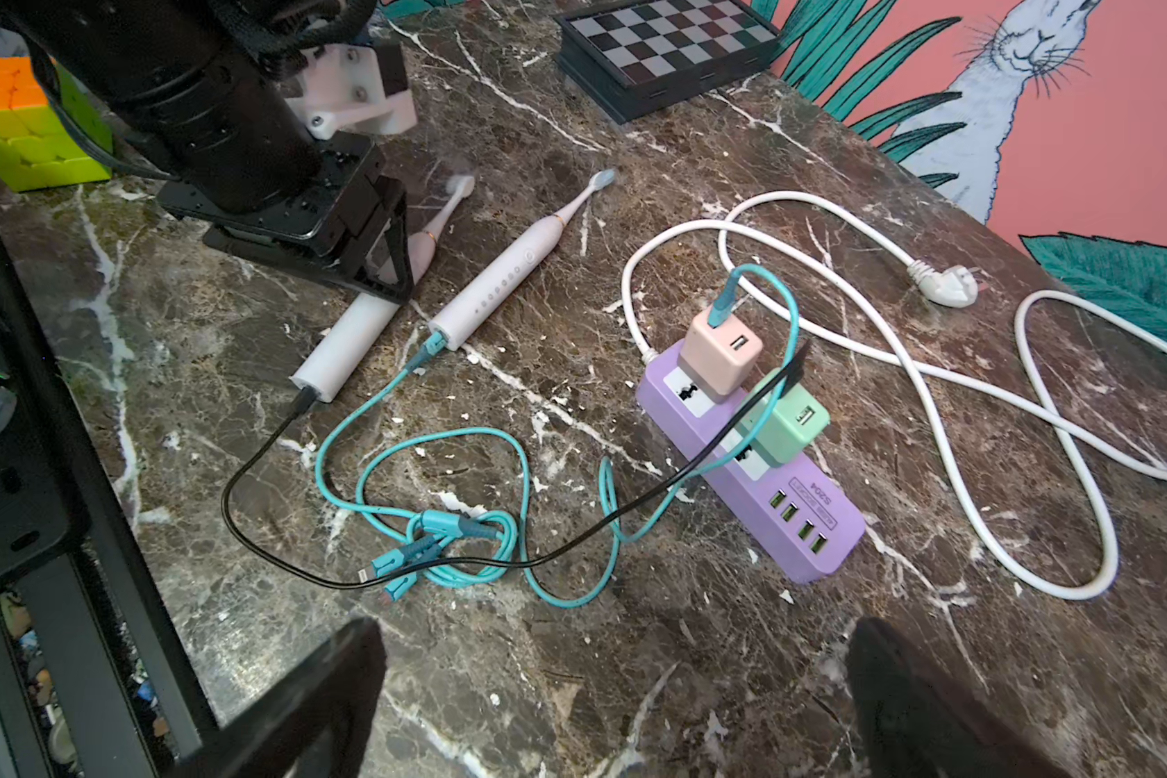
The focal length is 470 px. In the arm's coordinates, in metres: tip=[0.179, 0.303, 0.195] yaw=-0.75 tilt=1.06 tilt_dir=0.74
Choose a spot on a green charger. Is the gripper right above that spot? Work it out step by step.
Green charger: at (788, 425)
Going straight down, the gripper lands at: (566, 681)
Offset right in the picture ≈ 0.110 m
Offset up in the picture ≈ 0.109 m
Picture right, in the arm's axes = (cos(yaw), sin(yaw)) = (cos(-0.75), sin(-0.75)) = (0.732, -0.682)
Picture up, in the arm's axes = (-sin(yaw), cos(yaw)) = (0.682, 0.732)
Move = offset right · picture right + offset up · picture up = 0.110 · (0.732, -0.682) + 0.109 · (0.682, 0.732) = (0.155, 0.005) m
Target = tip + move = (0.179, 0.303) + (0.155, 0.005) = (0.334, 0.308) m
Distance to move = √(0.155² + 0.005²) = 0.155 m
Lined up (within 0.02 m)? 0.155 ≥ 0.02, so no
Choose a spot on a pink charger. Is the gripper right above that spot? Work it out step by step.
Pink charger: at (720, 353)
Going straight down, the gripper lands at: (566, 681)
Offset right in the picture ≈ 0.075 m
Offset up in the picture ≈ 0.147 m
Picture right, in the arm's axes = (cos(yaw), sin(yaw)) = (cos(-0.75), sin(-0.75)) = (0.732, -0.682)
Picture up, in the arm's axes = (-sin(yaw), cos(yaw)) = (0.682, 0.732)
Move = offset right · picture right + offset up · picture up = 0.075 · (0.732, -0.682) + 0.147 · (0.682, 0.732) = (0.155, 0.056) m
Target = tip + move = (0.179, 0.303) + (0.155, 0.056) = (0.334, 0.359) m
Distance to move = √(0.155² + 0.056²) = 0.165 m
Lined up (within 0.02 m)? 0.165 ≥ 0.02, so no
